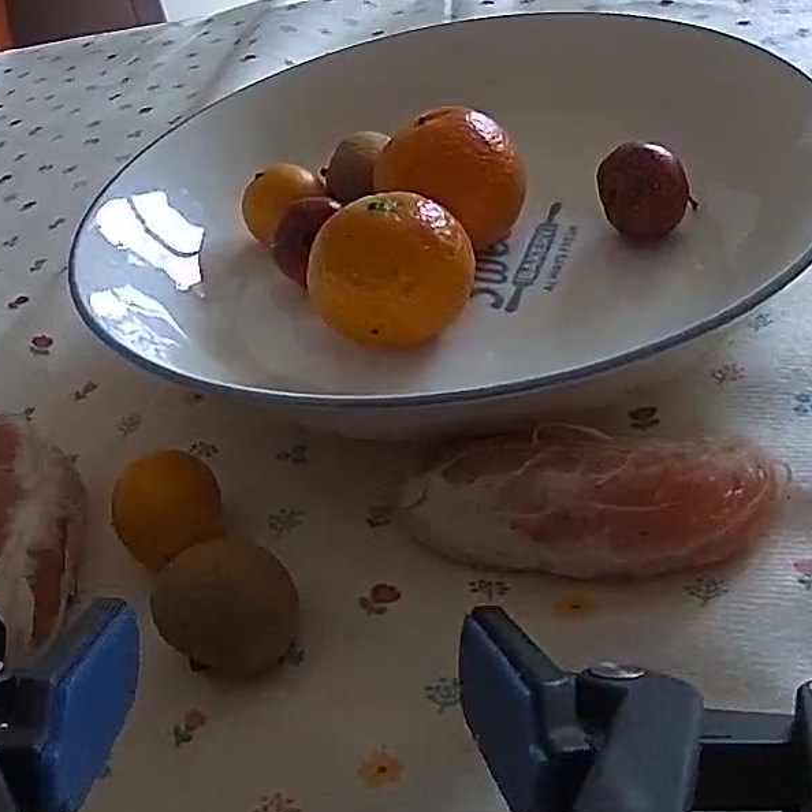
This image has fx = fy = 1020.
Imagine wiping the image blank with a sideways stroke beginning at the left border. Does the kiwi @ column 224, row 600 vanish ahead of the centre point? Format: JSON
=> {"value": "yes"}
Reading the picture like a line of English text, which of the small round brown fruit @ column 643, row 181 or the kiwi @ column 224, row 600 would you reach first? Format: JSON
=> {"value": "the kiwi"}
